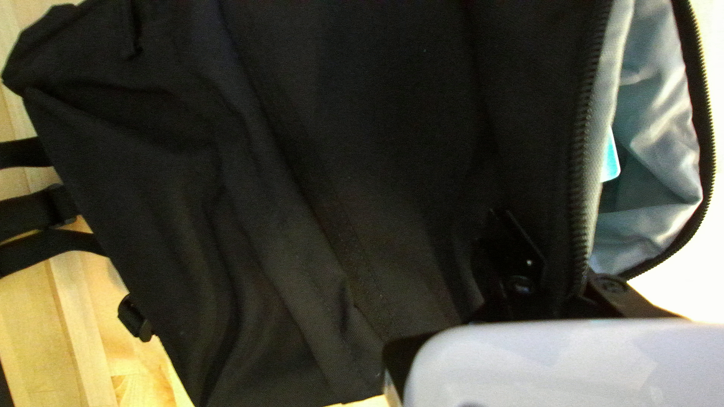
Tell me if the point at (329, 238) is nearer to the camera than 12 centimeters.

no

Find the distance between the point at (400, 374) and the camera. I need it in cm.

9.3 centimeters

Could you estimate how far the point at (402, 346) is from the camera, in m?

0.105 meters

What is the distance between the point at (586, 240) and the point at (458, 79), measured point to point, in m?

0.153 meters

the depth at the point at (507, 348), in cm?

7.5 centimeters

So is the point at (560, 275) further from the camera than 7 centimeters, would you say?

yes

